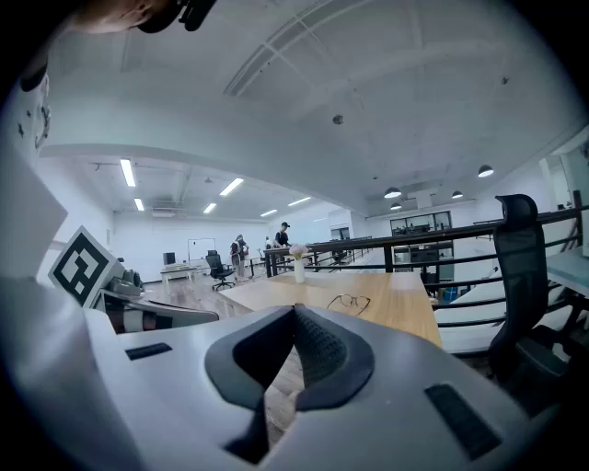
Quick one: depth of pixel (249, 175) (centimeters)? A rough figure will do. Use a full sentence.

Along the camera's viewing axis, pixel (249, 175) is 204 cm out.

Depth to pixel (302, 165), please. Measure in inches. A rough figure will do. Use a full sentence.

Seen from the camera, pixel (302, 165) lies at a depth of 108 in.

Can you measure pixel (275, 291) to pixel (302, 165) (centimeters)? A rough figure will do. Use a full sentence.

The straight-line distance between pixel (275, 291) and pixel (302, 165) is 264 cm.

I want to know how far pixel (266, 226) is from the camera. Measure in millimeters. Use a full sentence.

Relative to the camera, pixel (266, 226) sits at a depth of 5663 mm.

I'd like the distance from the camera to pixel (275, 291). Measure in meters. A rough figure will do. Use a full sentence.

From where the picture was taken, pixel (275, 291) is about 0.87 m away.

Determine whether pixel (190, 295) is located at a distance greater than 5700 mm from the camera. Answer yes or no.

no

